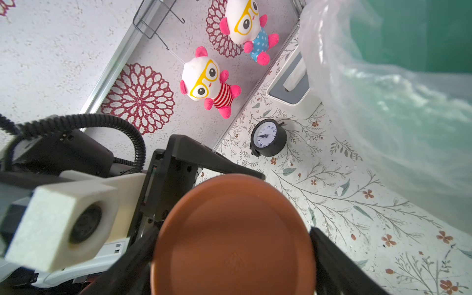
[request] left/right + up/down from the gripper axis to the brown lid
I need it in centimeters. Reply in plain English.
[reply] Move 0.1 cm to the left and 1.9 cm up.
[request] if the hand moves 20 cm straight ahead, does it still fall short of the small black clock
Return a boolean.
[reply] True
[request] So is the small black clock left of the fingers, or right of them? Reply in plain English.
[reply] For the small black clock, it's right.
